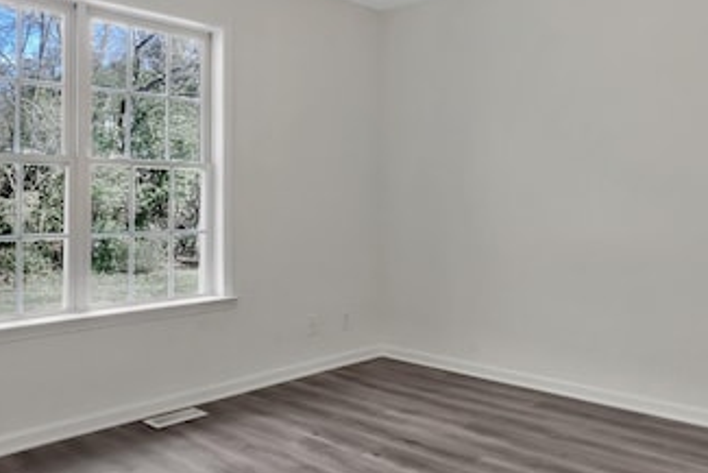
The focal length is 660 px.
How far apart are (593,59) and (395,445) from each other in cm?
247

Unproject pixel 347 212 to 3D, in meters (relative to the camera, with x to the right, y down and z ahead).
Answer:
(-0.05, -0.19, 4.82)

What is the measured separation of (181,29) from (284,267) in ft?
5.34

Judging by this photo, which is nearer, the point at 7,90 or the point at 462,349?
the point at 7,90

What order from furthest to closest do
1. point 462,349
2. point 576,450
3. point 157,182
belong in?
point 462,349 → point 157,182 → point 576,450

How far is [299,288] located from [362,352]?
0.78 metres

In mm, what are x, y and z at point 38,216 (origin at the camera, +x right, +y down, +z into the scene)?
(-1578, -106, 3330)

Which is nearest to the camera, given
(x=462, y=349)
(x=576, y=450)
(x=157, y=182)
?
(x=576, y=450)

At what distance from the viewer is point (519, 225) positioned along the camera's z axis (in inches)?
169

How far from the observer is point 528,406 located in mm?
3837

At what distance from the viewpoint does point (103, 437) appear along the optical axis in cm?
337

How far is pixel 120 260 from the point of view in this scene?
3654 mm

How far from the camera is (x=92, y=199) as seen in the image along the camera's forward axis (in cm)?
352

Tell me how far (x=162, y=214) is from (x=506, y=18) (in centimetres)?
251

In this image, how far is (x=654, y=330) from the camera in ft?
12.2

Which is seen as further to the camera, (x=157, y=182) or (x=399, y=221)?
(x=399, y=221)

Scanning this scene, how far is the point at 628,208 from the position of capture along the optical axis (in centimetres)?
379

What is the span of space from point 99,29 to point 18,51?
451mm

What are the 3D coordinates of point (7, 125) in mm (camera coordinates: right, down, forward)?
(-1682, -547, 3202)

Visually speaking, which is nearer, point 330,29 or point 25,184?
point 25,184

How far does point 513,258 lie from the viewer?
4323 mm

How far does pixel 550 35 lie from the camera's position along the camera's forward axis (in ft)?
13.3

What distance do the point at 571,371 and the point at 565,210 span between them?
38.3 inches
